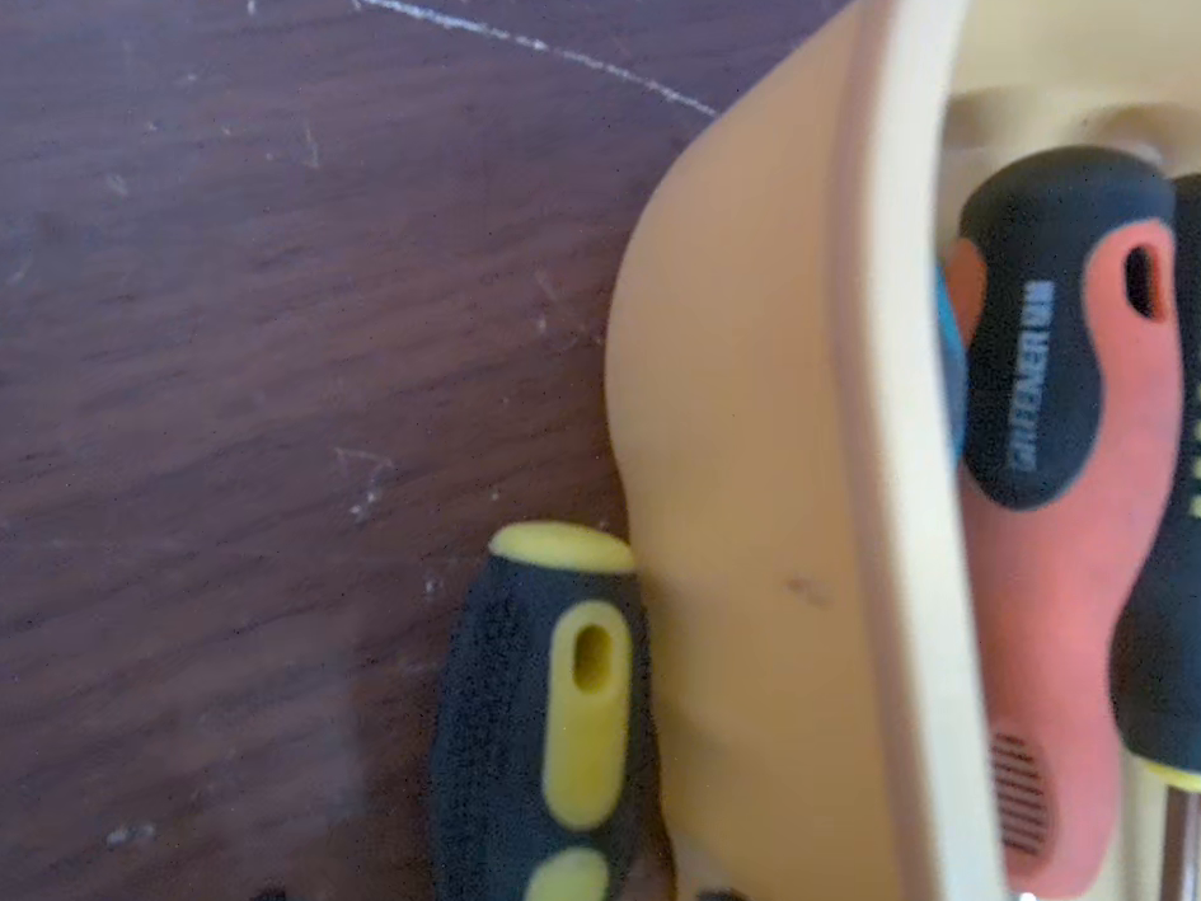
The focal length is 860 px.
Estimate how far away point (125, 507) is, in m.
0.10
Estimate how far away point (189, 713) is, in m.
0.10
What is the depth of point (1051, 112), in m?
0.15
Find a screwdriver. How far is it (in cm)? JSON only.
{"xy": [1060, 266], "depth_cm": 11.9}
